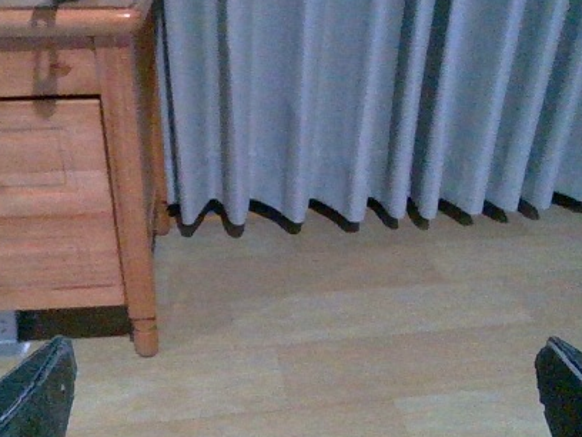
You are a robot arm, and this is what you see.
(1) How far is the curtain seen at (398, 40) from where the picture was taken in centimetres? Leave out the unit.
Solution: 99.5
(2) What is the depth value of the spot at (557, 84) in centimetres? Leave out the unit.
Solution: 106.8
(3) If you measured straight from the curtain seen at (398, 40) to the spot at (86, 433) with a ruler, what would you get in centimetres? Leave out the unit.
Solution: 79.4
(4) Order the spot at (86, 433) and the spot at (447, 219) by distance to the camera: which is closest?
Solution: spot at (86, 433)
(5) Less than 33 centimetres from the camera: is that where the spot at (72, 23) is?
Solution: No.
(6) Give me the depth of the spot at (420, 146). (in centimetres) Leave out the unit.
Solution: 110.0
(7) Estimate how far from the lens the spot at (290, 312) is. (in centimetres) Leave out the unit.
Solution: 99.3
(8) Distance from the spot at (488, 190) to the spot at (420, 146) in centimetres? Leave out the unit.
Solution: 19.1
